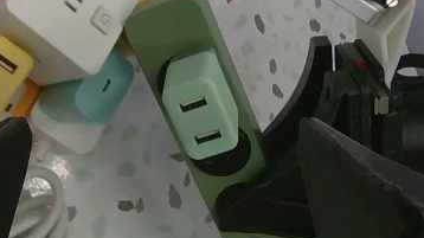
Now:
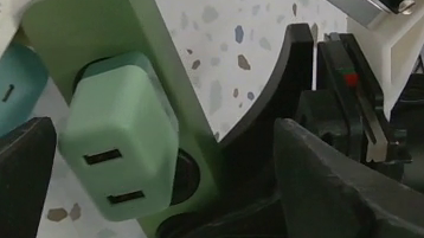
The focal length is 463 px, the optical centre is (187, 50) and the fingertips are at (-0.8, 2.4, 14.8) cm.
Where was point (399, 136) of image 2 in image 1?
[397, 97]
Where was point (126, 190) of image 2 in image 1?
[207, 132]
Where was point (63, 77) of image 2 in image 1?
[151, 69]
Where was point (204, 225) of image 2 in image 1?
[255, 187]
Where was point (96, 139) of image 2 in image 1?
[187, 96]
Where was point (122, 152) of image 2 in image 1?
[207, 101]
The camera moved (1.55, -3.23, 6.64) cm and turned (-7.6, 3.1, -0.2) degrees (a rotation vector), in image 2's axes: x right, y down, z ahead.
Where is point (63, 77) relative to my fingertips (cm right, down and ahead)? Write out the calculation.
Same point in image 1: (151, 69)
Lens distortion: small
Without the rotation = (151, 69) rotated by (7.6, -3.1, 0.2) degrees = (126, 7)
Shift in y = 7 - 77 = -70 px
Pixels from centre = 7 - 50 = -43 px
Depth = (focal length * move down - pixels from centre * move ahead) / shift = (463 * (-3.23) - (-43) * 6.64) / (-70) = (-1495.49 - (-285.52)) / (-70) = -1209.97 / (-70) = 17.3 cm
Right of the camera = (x - centre x) * depth / focal length = (63 - 187) * 17.3 / 463 = -4.6 cm
Down from the camera = (y - centre y) * depth / focal length = (77 - 50) * 17.3 / 463 = 1.0 cm
Offset = (right, down, depth) - fingertips = (-4.6, 1.0, 17.3) - (-0.8, 2.4, 14.8) = (-3.8, -1.4, 2.5) cm
Would closing now pinch that exact spot? no
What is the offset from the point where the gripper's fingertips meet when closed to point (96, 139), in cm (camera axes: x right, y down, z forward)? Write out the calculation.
Same point in image 1: (187, 96)
Lens distortion: small
Without the rotation = (187, 96) rotated by (7.6, -3.1, 0.2) degrees = (162, 34)
Shift in y = 34 - 139 = -105 px
Pixels from centre = 34 - 50 = -16 px
Depth = (focal length * move down - pixels from centre * move ahead) / shift = (463 * (-3.23) - (-16) * 6.64) / (-105) = (-1495.49 - (-106.24)) / (-105) = -1389.25 / (-105) = 13.2 cm
Right of the camera = (x - centre x) * depth / focal length = (96 - 187) * 13.2 / 463 = -2.6 cm
Down from the camera = (y - centre y) * depth / focal length = (139 - 50) * 13.2 / 463 = 2.5 cm
Offset = (right, down, depth) - fingertips = (-2.6, 2.5, 13.2) - (-0.8, 2.4, 14.8) = (-1.8, 0.1, -1.6) cm
Would closing now pinch that exact spot? maybe
